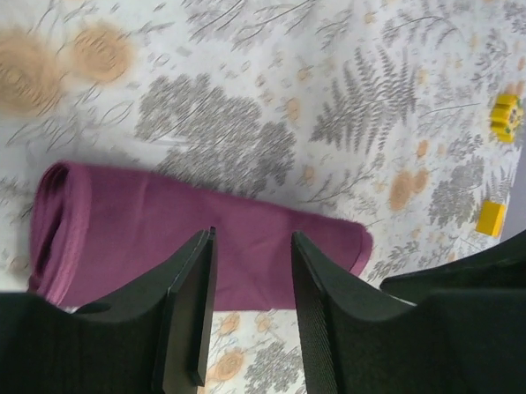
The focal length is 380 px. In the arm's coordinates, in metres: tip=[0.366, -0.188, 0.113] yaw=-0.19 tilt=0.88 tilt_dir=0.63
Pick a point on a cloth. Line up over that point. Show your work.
Cloth: pixel (118, 217)
Where the gripper would land: (153, 187)
Gap right in the picture ≈ -0.023 m
Gap up in the picture ≈ -0.012 m
Picture right, in the arm's axes = (cos(yaw), sin(yaw)) = (cos(-0.19), sin(-0.19)) = (0.982, -0.189)
Picture up, in the arm's axes = (-sin(yaw), cos(yaw)) = (0.189, 0.982)
Move = gap right × picture right + gap up × picture up = -0.023 × (0.982, -0.189) + (-0.012) × (0.189, 0.982) = (-0.025, -0.007) m
Target = tip + move = (0.366, -0.188) + (-0.025, -0.007) = (0.341, -0.195) m
Distance to move = √((-0.025)² + (-0.007)²) = 0.026 m
Lined up before the move (within 0.02 m)? 0.026 ≥ 0.02, so no
